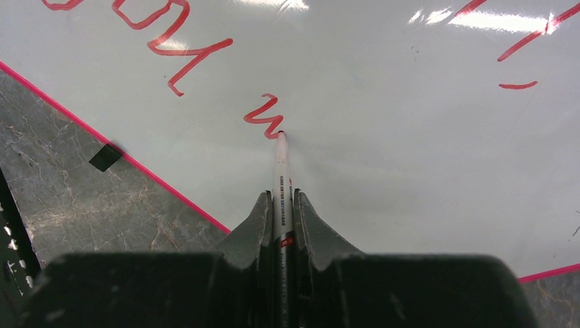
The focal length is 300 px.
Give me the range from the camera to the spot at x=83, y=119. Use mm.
209 millimetres
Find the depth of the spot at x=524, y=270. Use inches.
8.5 inches
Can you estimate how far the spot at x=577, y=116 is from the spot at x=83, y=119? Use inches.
11.7 inches
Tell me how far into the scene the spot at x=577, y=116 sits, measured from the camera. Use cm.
14.7 centimetres
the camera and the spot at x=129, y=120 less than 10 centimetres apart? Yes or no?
no
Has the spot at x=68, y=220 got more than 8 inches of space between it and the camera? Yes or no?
yes
